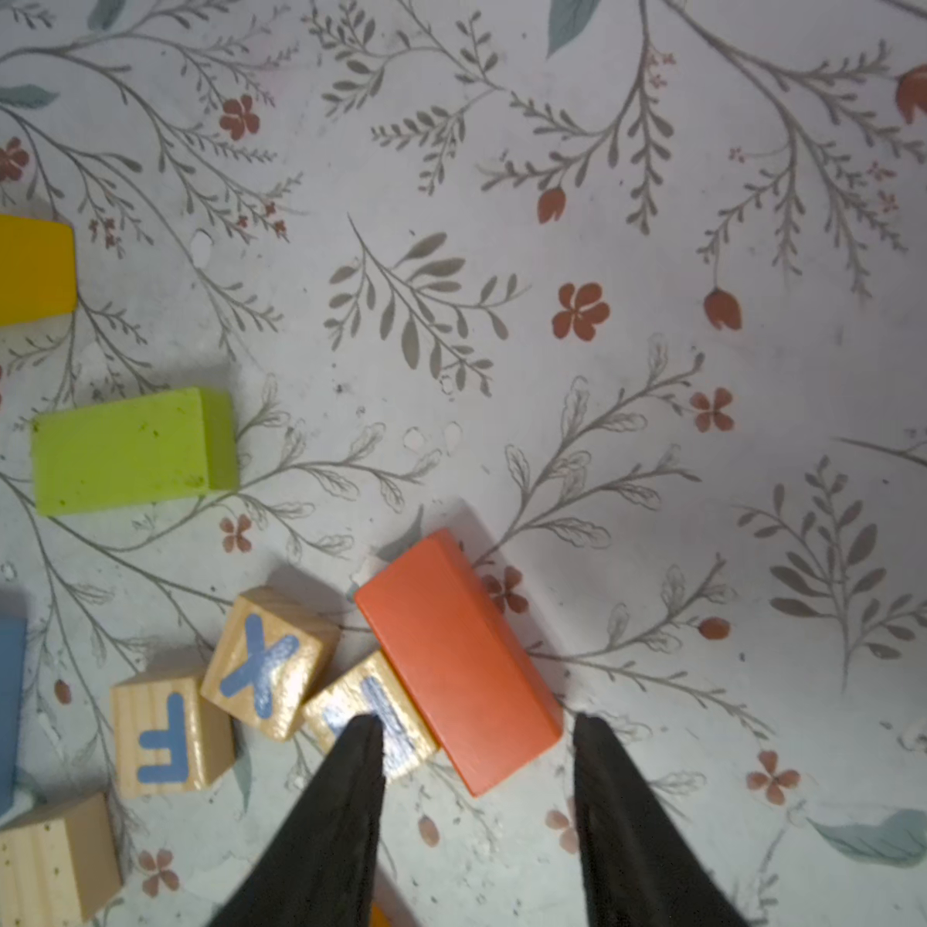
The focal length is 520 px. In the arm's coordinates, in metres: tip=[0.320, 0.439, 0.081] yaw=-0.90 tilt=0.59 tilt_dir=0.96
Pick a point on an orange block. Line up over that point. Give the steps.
Orange block: pixel (456, 657)
Going straight down, the gripper lands at: (503, 672)
Error right in the image ≈ -0.013 m
Error up in the image ≈ 0.004 m
Image right, in the arm's axes = (cos(yaw), sin(yaw)) = (cos(-0.90), sin(-0.90)) = (0.622, -0.783)
Image up, in the arm's axes = (-sin(yaw), cos(yaw)) = (0.783, 0.622)
Move = error right × image right + error up × image up = -0.013 × (0.622, -0.783) + 0.004 × (0.783, 0.622) = (-0.005, 0.013) m
Target = tip + move = (0.320, 0.439) + (-0.005, 0.013) = (0.315, 0.452) m
Distance to move = √((-0.005)² + 0.013²) = 0.014 m
Lined up before the move (within 0.02 m)? 0.014 < 0.02, so yes
